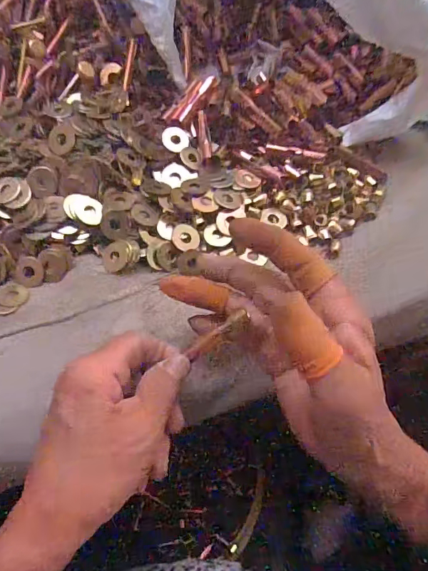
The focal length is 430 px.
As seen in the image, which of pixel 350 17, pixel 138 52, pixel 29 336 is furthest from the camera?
pixel 138 52

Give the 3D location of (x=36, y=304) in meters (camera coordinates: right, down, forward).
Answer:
(-0.122, 0.013, 0.284)

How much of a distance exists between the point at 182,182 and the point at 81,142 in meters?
0.078

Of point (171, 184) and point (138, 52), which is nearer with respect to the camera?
point (171, 184)

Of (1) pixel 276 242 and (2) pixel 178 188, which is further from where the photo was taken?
(2) pixel 178 188

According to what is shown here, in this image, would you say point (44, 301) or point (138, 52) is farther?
point (138, 52)

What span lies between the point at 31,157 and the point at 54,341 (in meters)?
0.134

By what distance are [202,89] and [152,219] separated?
0.119 metres

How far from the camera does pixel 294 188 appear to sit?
13.42 inches

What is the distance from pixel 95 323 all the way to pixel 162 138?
0.154 m

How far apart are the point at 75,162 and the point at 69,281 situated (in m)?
0.084

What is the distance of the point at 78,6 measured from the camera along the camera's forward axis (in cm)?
36.0

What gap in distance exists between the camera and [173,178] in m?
0.328

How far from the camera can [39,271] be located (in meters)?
0.292

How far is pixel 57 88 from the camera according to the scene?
338 millimetres

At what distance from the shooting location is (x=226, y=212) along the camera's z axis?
12.59 inches

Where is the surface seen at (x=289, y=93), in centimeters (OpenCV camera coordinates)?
(5.8, -15.1, 35.4)

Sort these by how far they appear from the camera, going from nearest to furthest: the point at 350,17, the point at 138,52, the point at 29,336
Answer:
1. the point at 29,336
2. the point at 350,17
3. the point at 138,52

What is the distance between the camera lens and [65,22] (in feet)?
1.173

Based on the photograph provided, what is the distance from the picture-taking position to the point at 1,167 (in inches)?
12.00

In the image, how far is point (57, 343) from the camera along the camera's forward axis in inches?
10.61

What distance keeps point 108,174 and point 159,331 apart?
0.121m

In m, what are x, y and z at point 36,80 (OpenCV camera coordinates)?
(-0.140, -0.161, 0.340)
